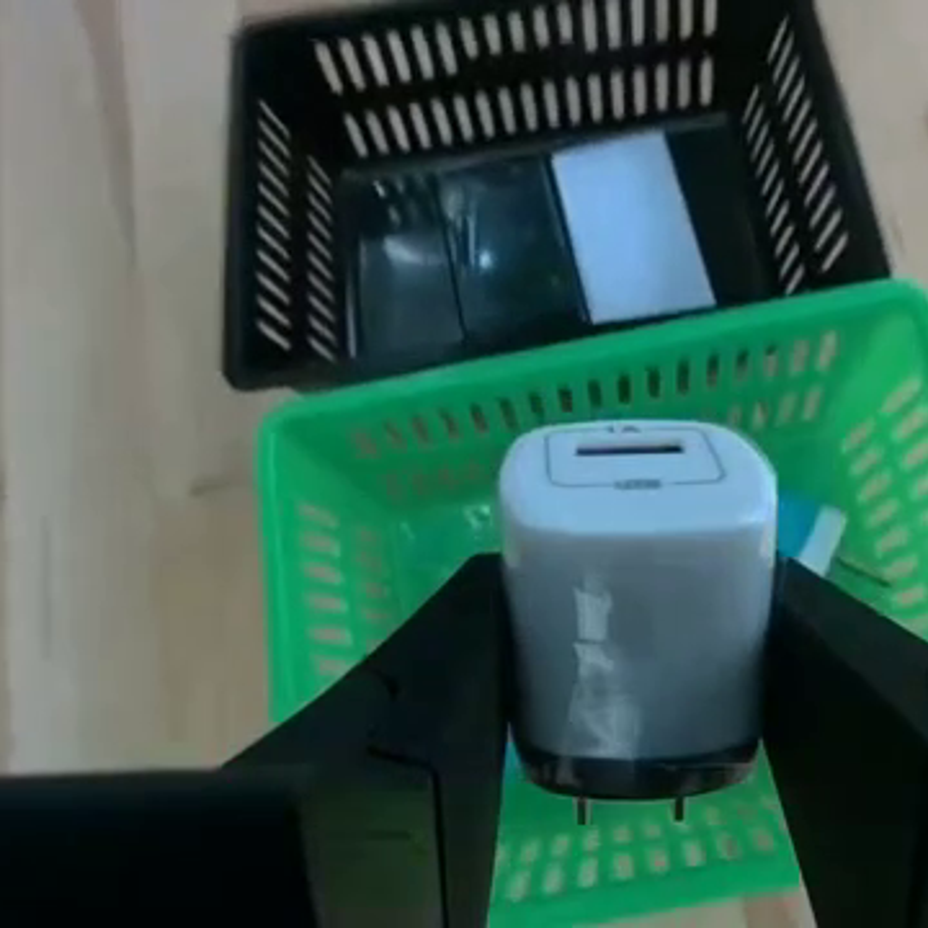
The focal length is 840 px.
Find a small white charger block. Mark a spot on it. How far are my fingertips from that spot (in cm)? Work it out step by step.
Where the fingertips would meet: at (648, 603), depth: about 10.9 cm
Small white charger block: at (638, 599), depth: about 8.4 cm
Forward = object depth - fingertip depth = 8.4 - 10.9 = -2.5 cm
Right of the fingertips: about -0.3 cm
Down from the fingertips: about -0.5 cm
Straight-line distance = sqrt(forward^2 + right^2 + down^2) = sqrt((-2.5)^2 + (-0.3)^2 + (-0.5)^2) = 2.6 cm
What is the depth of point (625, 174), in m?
0.246
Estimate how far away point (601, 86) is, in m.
0.256
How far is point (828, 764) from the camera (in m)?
0.079
